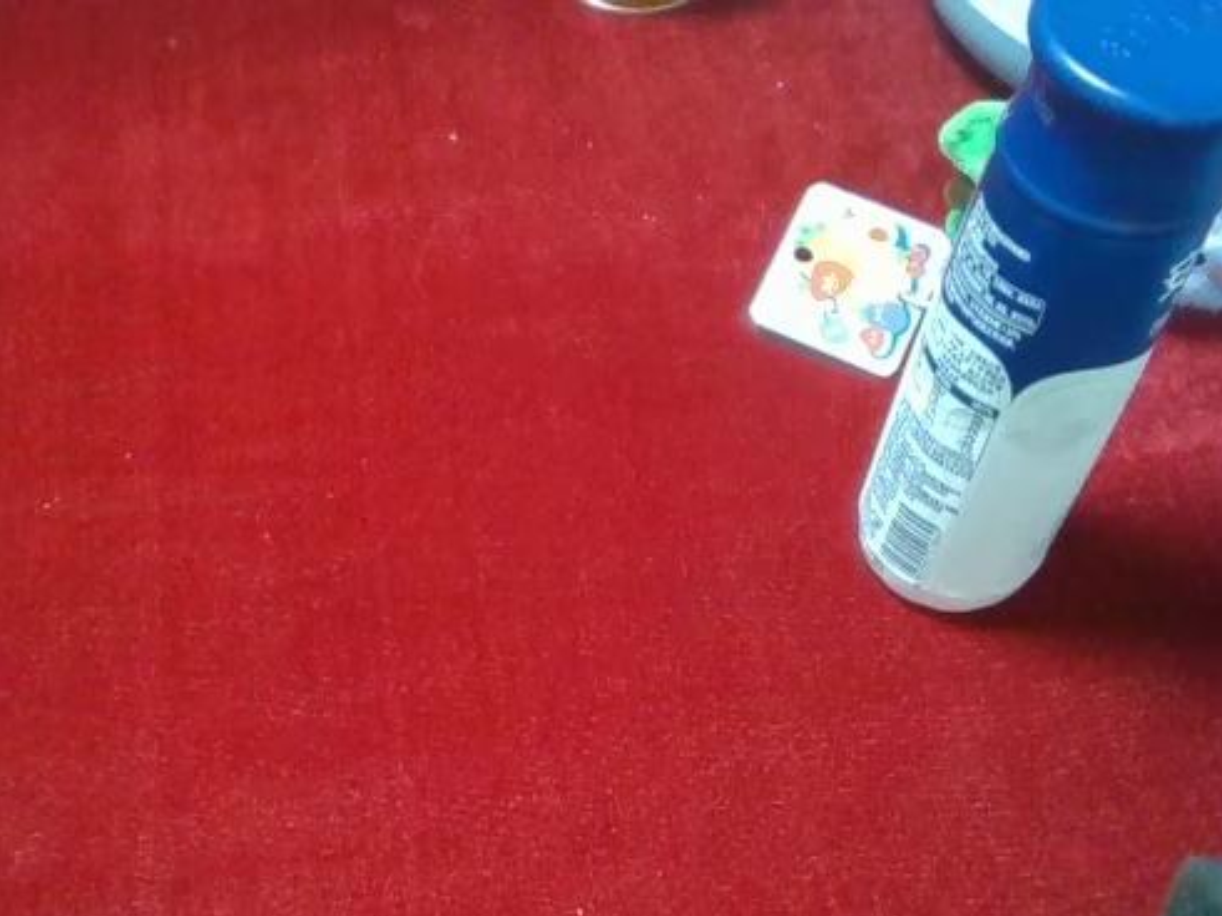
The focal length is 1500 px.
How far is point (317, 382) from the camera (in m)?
0.462
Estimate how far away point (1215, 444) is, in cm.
44.7
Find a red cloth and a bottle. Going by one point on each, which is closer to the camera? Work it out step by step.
Red cloth: pixel (302, 626), depth ~ 41.8 cm
Bottle: pixel (1021, 327), depth ~ 32.4 cm
Depths: 32.4 < 41.8
Answer: bottle
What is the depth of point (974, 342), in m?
0.335
